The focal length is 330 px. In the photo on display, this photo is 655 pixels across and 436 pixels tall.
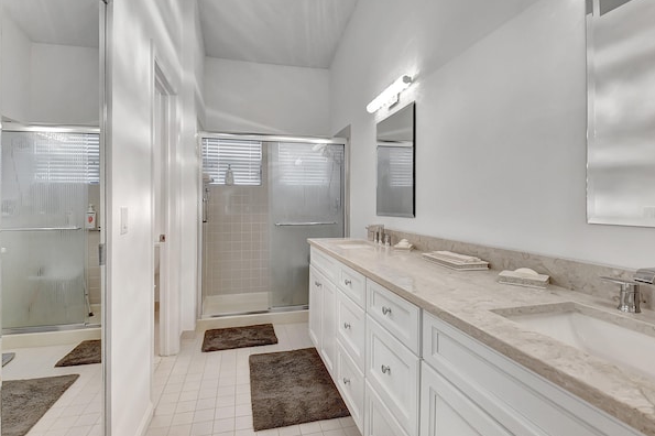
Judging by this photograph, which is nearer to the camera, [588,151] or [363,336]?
[588,151]

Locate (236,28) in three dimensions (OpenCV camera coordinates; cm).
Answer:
(-90, -187, 324)

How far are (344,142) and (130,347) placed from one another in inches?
106

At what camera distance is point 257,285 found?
3.88 meters

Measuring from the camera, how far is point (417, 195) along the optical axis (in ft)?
6.81

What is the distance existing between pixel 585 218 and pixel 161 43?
230 centimetres

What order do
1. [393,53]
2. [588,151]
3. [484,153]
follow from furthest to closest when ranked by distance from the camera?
[393,53]
[484,153]
[588,151]

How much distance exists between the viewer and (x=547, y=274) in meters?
1.16

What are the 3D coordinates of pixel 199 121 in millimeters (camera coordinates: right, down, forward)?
(-1292, -974, 3312)

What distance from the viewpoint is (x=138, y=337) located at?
1568mm

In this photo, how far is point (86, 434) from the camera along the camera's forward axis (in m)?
1.11

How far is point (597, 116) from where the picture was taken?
101 centimetres

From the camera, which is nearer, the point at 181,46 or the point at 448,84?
the point at 448,84

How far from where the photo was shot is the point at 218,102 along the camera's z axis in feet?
12.5

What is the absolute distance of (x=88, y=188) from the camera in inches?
42.8

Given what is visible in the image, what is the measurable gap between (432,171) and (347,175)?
158 cm

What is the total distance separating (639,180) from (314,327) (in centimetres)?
216

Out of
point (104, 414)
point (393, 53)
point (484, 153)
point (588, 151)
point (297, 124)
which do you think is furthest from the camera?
point (297, 124)

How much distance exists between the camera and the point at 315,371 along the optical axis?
2344 millimetres

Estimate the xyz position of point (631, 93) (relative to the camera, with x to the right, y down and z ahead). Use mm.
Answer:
(856, -352, 921)

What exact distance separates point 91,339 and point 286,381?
1.38 meters

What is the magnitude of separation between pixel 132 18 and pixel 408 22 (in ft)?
5.26
